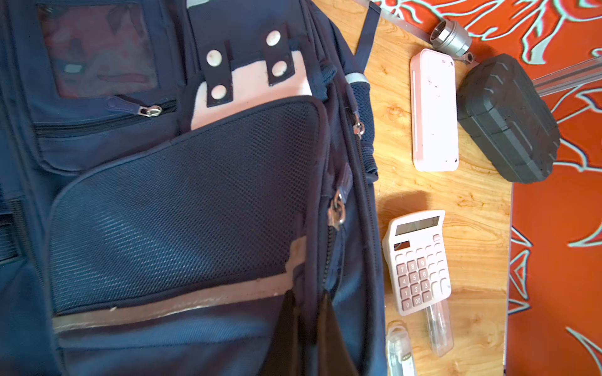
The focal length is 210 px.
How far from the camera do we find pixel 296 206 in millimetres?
112

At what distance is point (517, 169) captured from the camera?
1.441 ft

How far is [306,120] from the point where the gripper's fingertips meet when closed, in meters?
0.09

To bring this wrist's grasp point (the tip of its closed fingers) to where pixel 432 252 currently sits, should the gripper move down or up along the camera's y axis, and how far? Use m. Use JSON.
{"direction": "down", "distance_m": 0.063}

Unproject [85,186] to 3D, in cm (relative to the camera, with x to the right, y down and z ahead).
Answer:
(-17.3, 0.4, 16.6)

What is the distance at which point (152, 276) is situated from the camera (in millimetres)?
132

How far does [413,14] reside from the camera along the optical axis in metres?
0.41

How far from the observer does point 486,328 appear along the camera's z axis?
449mm

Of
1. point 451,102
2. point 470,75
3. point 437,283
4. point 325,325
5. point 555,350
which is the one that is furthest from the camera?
point 555,350

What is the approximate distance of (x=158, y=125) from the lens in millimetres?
197

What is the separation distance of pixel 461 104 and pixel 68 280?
1.869ft

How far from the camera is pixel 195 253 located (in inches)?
5.12

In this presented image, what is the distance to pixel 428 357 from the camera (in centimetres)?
38.8

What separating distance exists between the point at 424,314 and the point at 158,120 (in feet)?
1.61

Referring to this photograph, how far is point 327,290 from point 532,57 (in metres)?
0.69

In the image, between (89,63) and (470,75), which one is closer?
(89,63)

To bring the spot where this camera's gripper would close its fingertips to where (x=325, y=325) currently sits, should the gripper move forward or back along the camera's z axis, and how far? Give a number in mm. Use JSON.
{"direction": "back", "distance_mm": 23}

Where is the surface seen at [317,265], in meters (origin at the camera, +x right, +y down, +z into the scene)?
(0.005, 0.031, 0.083)

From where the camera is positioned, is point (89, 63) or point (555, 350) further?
point (555, 350)

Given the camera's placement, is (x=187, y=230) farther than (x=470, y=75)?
No

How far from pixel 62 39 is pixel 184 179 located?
176 mm

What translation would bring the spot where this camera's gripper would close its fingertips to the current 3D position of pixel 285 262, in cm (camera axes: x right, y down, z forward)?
(-1.0, -1.1, 1.7)

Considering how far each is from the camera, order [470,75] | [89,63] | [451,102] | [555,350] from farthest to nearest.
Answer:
[555,350] > [470,75] > [451,102] > [89,63]

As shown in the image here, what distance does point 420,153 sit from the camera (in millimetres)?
371

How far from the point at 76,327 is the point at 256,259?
120 mm

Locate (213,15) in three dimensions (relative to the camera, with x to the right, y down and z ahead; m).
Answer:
(-0.081, -0.137, 0.187)

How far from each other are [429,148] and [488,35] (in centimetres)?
28.0
